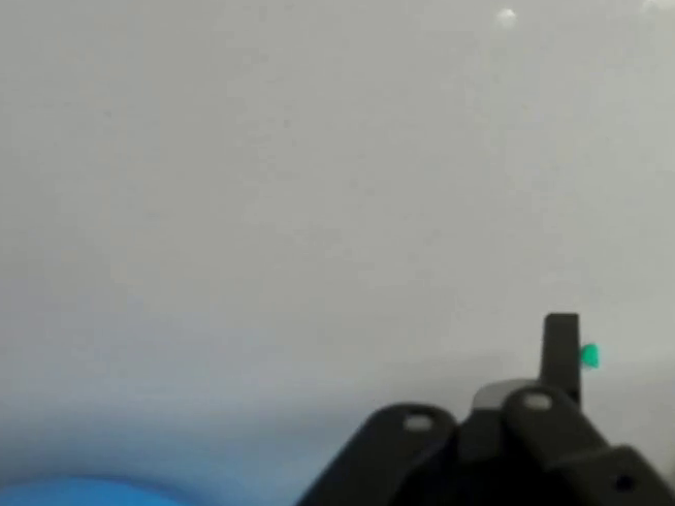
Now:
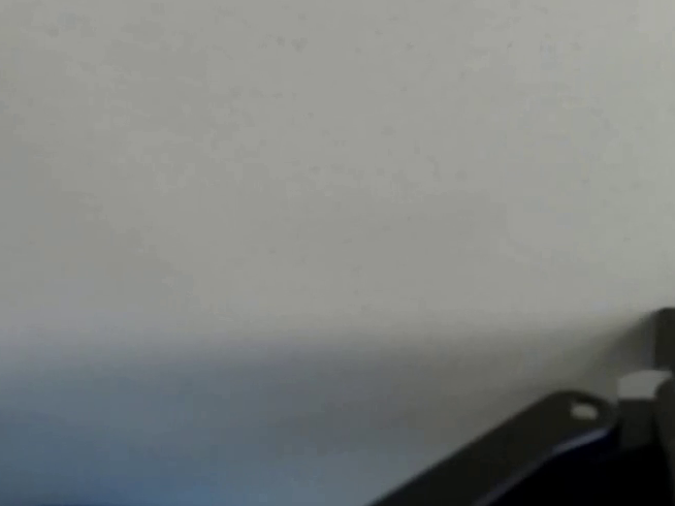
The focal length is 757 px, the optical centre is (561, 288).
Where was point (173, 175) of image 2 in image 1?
[195, 218]
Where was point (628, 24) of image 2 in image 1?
[521, 112]
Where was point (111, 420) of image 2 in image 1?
[137, 407]
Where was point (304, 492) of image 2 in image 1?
[287, 464]
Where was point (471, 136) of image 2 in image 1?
[413, 190]
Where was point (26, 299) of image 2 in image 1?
[77, 312]
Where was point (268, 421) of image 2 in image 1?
[260, 406]
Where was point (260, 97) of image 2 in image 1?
[260, 162]
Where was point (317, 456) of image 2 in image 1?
[297, 435]
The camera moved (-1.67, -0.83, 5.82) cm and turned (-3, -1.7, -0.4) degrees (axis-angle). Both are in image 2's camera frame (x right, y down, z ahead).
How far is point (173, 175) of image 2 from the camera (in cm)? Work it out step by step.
Same point in image 1: (195, 218)
Lens distortion: small
Corrected for the turn = (195, 218) rotated by (3, 1.7, 0.4) degrees = (221, 177)
Parallax in x = 221 - 173 = 48 px
Pixels from centre = 221 - 561 = -340 px
Depth = (focal length * move right - pixels from centre * move ahead) / parallax = (757 * (-1.67) - (-340) * 5.82) / 48 = (-1264.19 - (-1978.8)) / 48 = 714.61 / 48 = 14.9 cm
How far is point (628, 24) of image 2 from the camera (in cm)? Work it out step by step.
Same point in image 1: (521, 112)
Lens distortion: small
Corrected for the turn = (521, 112) rotated by (3, 1.7, 0.4) degrees = (544, 70)
Parallax in x = 544 - 628 = -84 px
Pixels from centre = 544 - 561 = -17 px
Depth = (focal length * move right - pixels from centre * move ahead) / parallax = (757 * (-1.67) - (-17) * 5.82) / (-84) = (-1264.19 - (-98.94)) / (-84) = -1165.25 / (-84) = 13.9 cm
